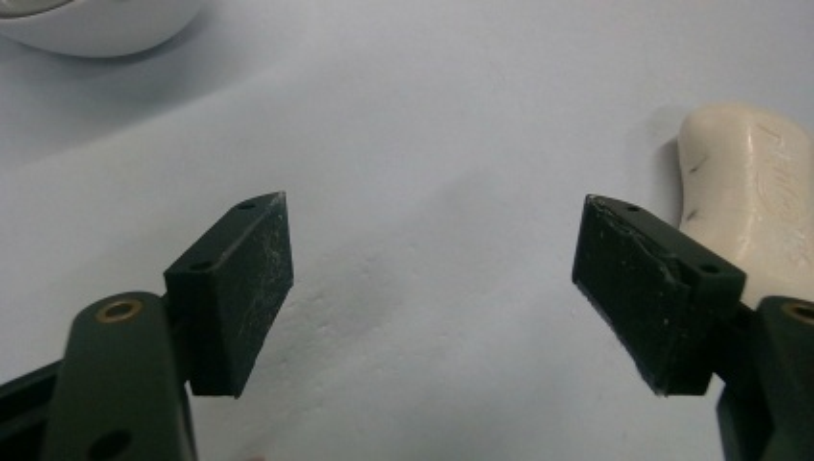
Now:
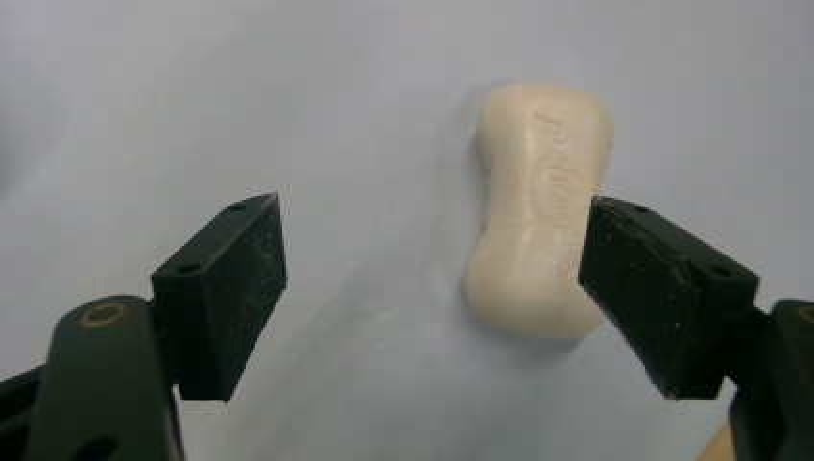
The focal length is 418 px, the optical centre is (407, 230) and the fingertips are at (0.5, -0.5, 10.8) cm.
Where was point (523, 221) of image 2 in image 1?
[752, 209]
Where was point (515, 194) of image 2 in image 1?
[738, 186]
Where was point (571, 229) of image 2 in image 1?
[795, 224]
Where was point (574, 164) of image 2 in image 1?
[794, 171]
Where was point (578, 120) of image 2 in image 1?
[795, 137]
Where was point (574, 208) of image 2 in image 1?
[798, 207]
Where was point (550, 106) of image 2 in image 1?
[768, 120]
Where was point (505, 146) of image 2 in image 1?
[724, 146]
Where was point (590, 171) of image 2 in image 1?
[807, 181]
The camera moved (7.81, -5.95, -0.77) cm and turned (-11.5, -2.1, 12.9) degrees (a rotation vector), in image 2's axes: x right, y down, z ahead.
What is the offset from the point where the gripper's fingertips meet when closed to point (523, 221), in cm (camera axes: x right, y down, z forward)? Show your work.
Match in image 1: (752, 209)
Lens distortion: small
Without the rotation = (752, 209) rotated by (11.5, 2.1, -12.9) degrees = (773, 35)
Shift in x = 773 - 523 = 250 px
Pixels from centre = 773 - 407 = 366 px
Depth = (focal length × move right - pixels from centre × move ahead) / shift = (418 × 7.81 - 366 × (-0.77)) / 250 = (3264.58 - (-281.82)) / 250 = 3546.4 / 250 = 14.2 cm
Right of the camera = (x - centre x) × depth / focal length = (523 - 407) × 14.2 / 418 = 3.9 cm
Down from the camera = (y - centre y) × depth / focal length = (221 - 230) × 14.2 / 418 = -0.3 cm
From the fingertips = (right, down, depth) - fingertips = (3.9, -0.3, 14.2) - (0.5, -0.5, 10.8) = (3.4, 0.2, 3.4) cm
Between the fingers? no
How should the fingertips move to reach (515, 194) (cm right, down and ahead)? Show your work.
Match in image 1: (738, 186)
Lens distortion: small
Without the rotation = (738, 186) rotated by (11.5, 2.1, -12.9) degrees = (756, 12)
Shift in x = 756 - 515 = 241 px
Pixels from centre = 756 - 407 = 349 px
Depth = (focal length × move right - pixels from centre × move ahead) / shift = (418 × 7.81 - 349 × (-0.77)) / 241 = (3264.58 - (-268.73)) / 241 = 3533.31 / 241 = 14.7 cm
Right of the camera = (x - centre x) × depth / focal length = (515 - 407) × 14.7 / 418 = 3.8 cm
Down from the camera = (y - centre y) × depth / focal length = (194 - 230) × 14.7 / 418 = -1.3 cm
From the fingertips = (right, down, depth) - fingertips = (3.8, -1.3, 14.7) - (0.5, -0.5, 10.8) = (3.3, -0.8, 3.9) cm
Between the fingers? no
